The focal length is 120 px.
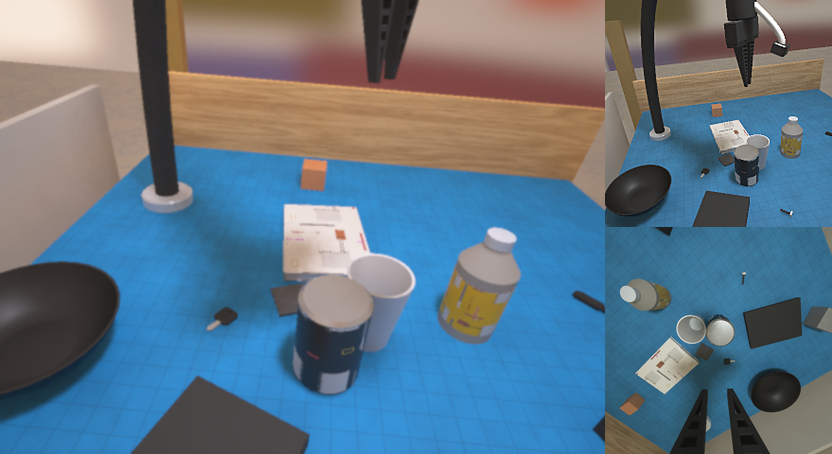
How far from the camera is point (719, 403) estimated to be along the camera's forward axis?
0.50 metres

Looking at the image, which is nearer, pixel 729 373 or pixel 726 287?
pixel 726 287

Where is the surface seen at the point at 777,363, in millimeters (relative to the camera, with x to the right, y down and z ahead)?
(230, 90, 450)

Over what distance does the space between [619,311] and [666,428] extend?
1.768 ft

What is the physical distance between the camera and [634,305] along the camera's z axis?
26.2 cm

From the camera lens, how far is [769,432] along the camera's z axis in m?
0.55

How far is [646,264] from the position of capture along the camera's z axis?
334mm

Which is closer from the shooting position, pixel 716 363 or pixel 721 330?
pixel 721 330

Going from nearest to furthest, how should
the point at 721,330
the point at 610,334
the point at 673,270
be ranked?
the point at 721,330 < the point at 673,270 < the point at 610,334

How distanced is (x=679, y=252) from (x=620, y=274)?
18.6 cm

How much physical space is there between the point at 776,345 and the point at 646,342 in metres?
0.46

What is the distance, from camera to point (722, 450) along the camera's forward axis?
2.056 feet

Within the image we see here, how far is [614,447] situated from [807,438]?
759mm

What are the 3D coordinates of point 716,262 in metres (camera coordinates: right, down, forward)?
(-0.004, -0.228, 0.337)

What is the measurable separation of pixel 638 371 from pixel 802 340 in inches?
24.03

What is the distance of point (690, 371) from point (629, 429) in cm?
41.8

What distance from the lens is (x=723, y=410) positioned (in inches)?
20.36

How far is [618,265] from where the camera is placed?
1.089ft

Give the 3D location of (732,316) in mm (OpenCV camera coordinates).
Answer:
(46, -79, 388)

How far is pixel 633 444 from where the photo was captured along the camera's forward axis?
19.99 inches

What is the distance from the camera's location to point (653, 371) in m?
0.43

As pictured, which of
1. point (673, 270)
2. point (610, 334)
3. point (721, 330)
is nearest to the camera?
point (721, 330)
